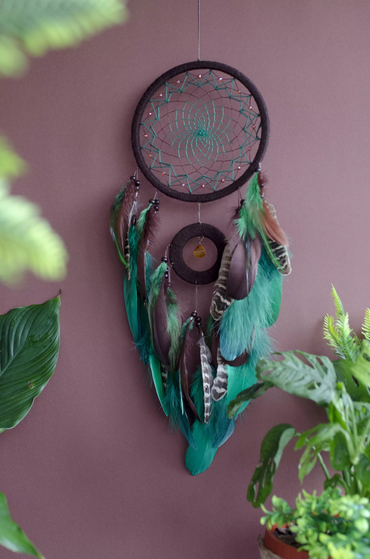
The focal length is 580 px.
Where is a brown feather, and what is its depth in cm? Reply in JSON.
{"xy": [185, 371], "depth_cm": 80.0}
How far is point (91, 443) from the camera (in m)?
0.851
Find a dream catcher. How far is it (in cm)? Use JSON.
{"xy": [247, 268], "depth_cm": 75.9}
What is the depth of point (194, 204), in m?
0.855
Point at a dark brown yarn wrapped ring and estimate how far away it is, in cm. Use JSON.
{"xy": [181, 244], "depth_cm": 83.3}
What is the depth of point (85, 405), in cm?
85.7
